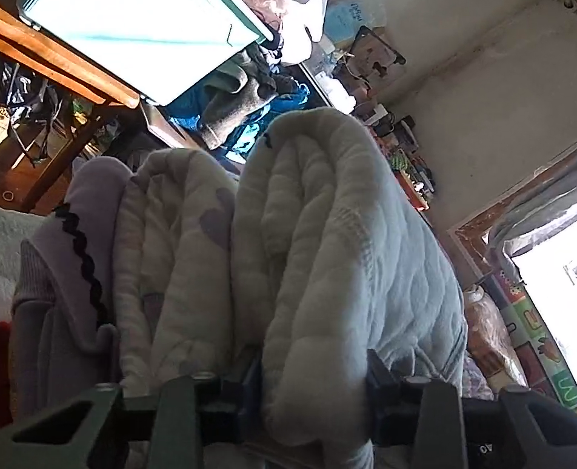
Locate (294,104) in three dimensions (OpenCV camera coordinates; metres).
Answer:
(0.015, -0.336, 1.137)

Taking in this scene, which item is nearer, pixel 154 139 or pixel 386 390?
pixel 386 390

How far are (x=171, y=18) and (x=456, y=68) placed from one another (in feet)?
5.73

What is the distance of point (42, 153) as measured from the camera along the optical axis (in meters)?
0.87

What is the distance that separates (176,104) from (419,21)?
1.27 metres

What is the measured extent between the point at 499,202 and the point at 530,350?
2.157ft

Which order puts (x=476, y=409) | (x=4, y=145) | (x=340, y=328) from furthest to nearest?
(x=4, y=145) > (x=340, y=328) > (x=476, y=409)

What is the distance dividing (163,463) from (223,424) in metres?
0.03

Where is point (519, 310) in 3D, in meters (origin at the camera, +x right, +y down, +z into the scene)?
(0.957, 0.310, 1.688)

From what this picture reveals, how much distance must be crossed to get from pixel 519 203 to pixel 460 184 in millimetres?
353

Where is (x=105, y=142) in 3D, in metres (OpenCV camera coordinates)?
(-0.443, -0.226, 1.016)

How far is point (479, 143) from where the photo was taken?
197.5cm

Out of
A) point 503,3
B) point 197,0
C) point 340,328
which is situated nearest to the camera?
point 340,328

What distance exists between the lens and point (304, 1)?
110.9 cm

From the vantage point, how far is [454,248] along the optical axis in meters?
1.91

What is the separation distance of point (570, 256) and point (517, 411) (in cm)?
204.3

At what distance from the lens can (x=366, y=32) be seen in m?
1.50

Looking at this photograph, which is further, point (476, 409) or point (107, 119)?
point (107, 119)

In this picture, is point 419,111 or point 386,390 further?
point 419,111

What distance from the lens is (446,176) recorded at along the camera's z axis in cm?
202.4

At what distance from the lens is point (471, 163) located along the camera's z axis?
197.6 centimetres

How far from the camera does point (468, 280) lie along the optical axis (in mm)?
1784

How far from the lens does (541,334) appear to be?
1.63 meters
